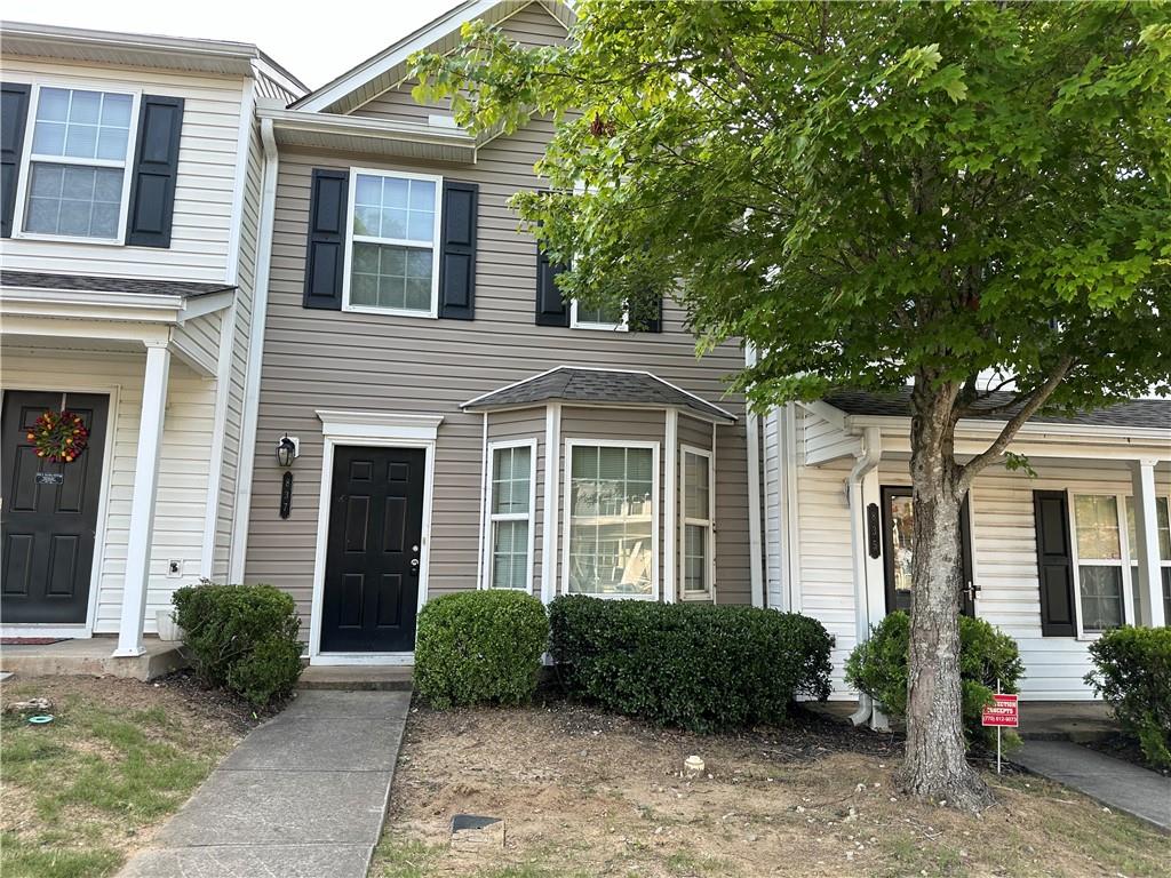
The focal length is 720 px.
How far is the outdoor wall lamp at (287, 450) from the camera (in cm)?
696.1
